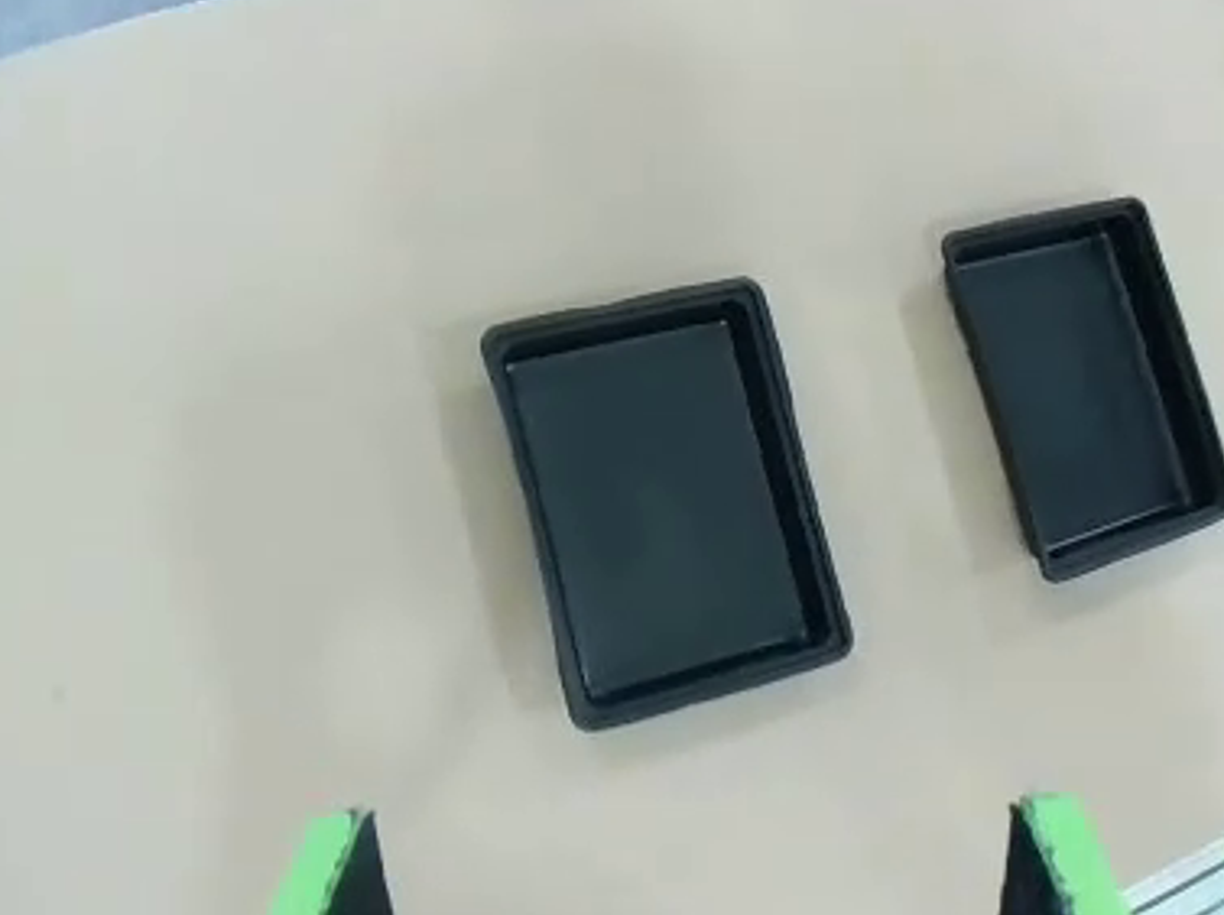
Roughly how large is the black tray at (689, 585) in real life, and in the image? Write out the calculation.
Real size ≈ 18.8 cm
Opposite edges: (618, 306), (716, 697)
Size in the image = √((716 − 618)² + (697 − 306)²) = 403 px
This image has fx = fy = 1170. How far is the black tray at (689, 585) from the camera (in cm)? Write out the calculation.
Depth = focal length × real size ÷ size in the image = 1170 × 18.8 ÷ 403 = 54.6 cm
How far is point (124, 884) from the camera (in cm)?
48.4
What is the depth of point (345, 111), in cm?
54.9
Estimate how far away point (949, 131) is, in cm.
62.9
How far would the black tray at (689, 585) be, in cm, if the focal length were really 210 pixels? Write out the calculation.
Depth = focal length × real size ÷ size in the image = 210 × 18.8 ÷ 403 = 9.8 cm
